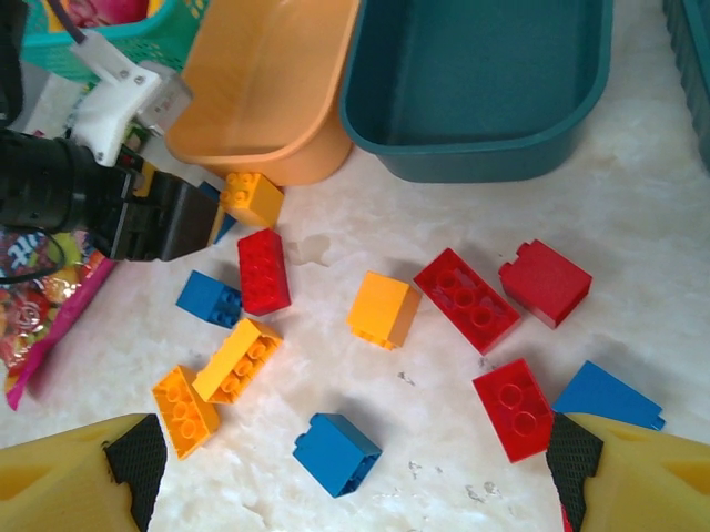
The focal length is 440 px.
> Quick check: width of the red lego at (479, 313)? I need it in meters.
0.031 meters, roughly.
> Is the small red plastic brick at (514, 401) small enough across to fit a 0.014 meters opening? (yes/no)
No
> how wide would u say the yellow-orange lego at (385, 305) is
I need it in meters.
About 0.039 meters, judging by the image.
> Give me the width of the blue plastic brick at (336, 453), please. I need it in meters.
About 0.048 meters.
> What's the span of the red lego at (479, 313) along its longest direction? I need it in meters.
It's about 0.064 meters long.
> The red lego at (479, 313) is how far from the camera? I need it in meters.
Somewhere near 0.265 meters.
